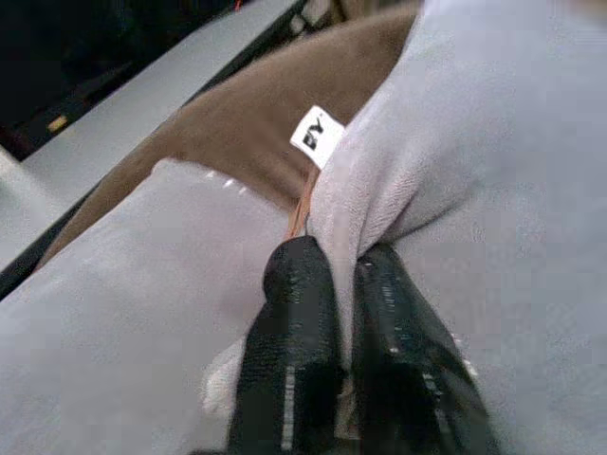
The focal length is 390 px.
| estimated depth of the point at <302, 261> | 0.078 m. |
| d_depth(the point at <506, 118>, the point at <374, 303>) | 0.039 m. |
| the point at <322, 97> depth (from camera) | 0.496 m. |
| true distance the point at <298, 250> to the point at <506, 118> | 0.073 m. |
